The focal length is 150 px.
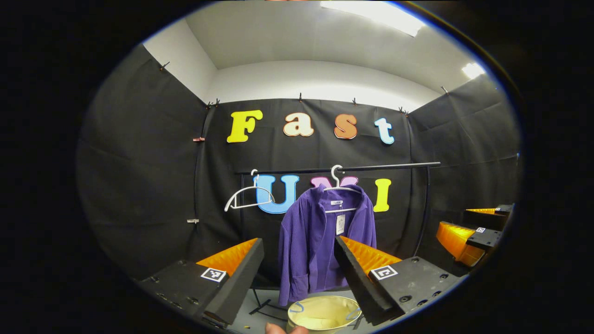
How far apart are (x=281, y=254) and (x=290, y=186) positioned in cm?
63.0

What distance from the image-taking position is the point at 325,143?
1.091 m

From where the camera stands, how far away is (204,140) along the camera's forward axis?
3.623ft

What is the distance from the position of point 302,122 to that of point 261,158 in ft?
1.534

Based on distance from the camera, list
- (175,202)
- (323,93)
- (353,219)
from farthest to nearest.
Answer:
(323,93), (175,202), (353,219)

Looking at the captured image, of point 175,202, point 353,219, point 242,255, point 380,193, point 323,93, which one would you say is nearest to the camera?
point 242,255

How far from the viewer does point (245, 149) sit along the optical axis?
1103 mm

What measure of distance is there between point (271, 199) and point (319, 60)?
210.1cm

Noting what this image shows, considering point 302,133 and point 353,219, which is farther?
point 302,133

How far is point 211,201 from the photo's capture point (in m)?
1.023

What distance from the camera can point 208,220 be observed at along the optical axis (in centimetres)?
98.9

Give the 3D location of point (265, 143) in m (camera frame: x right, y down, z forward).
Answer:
(-0.235, -0.218, 1.111)

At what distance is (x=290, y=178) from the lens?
106.0cm

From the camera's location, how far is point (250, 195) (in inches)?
40.96

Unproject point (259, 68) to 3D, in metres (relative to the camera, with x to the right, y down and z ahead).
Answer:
(-0.491, -1.526, 1.519)

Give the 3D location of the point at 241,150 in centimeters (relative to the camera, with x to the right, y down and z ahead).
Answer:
(-42.9, -16.4, 110.2)

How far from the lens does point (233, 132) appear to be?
1.124 meters

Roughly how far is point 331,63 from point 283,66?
667 millimetres

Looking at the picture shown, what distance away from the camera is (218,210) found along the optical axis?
102.3 cm

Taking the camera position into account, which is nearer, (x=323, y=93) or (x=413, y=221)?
(x=413, y=221)

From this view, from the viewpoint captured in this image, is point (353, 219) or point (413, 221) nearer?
point (353, 219)

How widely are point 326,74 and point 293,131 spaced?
3.697 feet

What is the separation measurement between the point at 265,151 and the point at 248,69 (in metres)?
1.496
